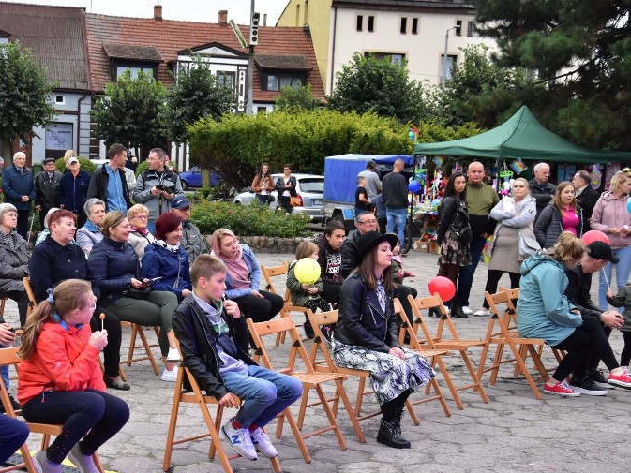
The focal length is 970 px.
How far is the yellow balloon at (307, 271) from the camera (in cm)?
945.3
